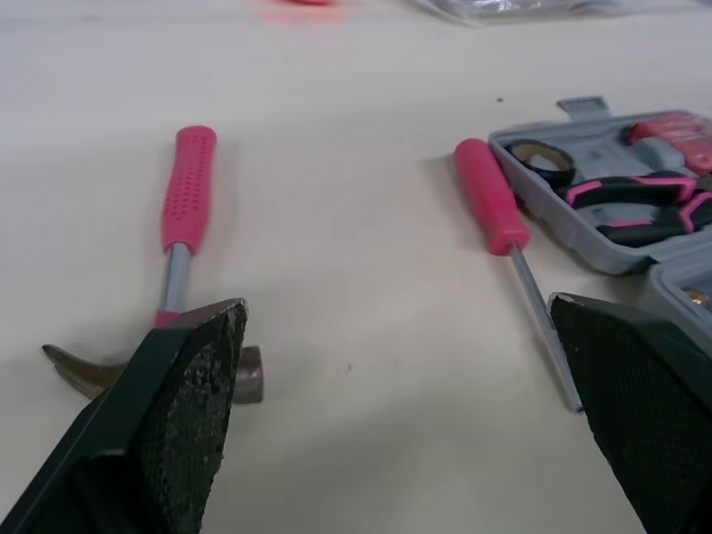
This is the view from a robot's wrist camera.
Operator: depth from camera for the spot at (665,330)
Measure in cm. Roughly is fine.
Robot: 7 cm
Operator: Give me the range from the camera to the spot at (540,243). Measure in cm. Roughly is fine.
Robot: 24 cm
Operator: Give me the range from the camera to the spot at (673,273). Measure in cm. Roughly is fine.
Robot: 20 cm
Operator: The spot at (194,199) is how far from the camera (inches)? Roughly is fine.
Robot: 9 in
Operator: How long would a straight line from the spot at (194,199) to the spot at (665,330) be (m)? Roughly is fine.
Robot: 0.21 m
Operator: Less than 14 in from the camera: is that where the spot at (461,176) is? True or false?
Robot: true
